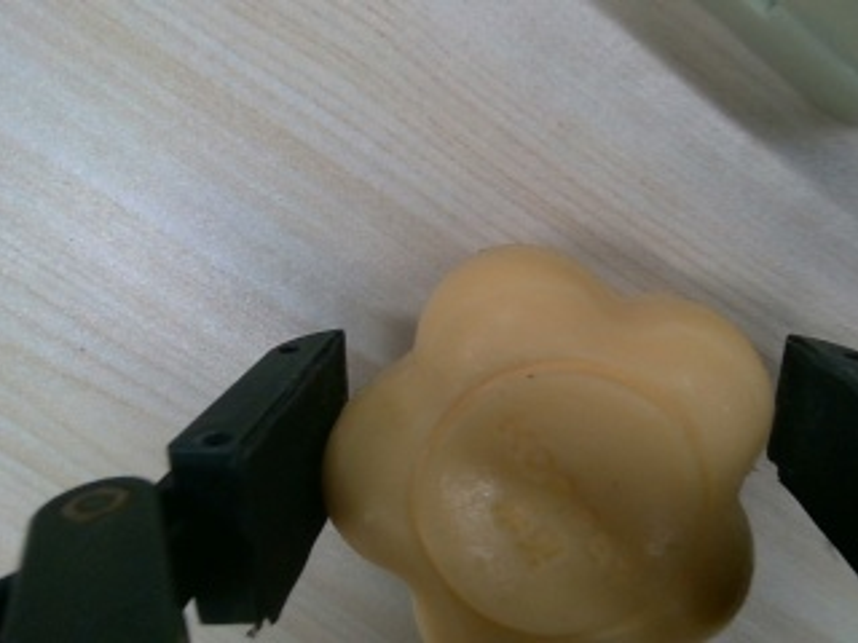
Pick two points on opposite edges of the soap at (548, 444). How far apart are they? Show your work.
True size ≈ 5.2 cm
Opposite edges: (328, 444), (762, 444)
Apparent size = 762 − 328 = 434 px
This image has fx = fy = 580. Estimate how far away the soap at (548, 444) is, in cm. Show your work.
Distance = focal length × true size ÷ apparent size = 580 × 5.2 ÷ 434 = 6.9 cm
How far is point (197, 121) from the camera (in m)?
0.101
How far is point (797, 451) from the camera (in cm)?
8.6
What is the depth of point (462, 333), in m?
0.065
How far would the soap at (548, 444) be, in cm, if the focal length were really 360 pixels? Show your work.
Distance = focal length × true size ÷ apparent size = 360 × 5.2 ÷ 434 = 4.3 cm
